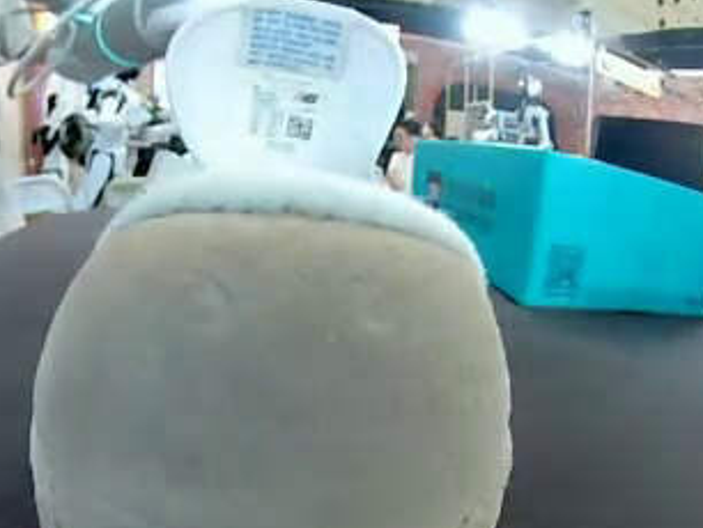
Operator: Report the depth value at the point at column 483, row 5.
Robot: 5.96m
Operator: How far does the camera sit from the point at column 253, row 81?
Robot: 0.14m
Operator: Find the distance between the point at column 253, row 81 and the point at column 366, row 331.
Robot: 0.11m
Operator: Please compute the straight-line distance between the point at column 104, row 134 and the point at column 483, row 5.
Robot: 5.44m
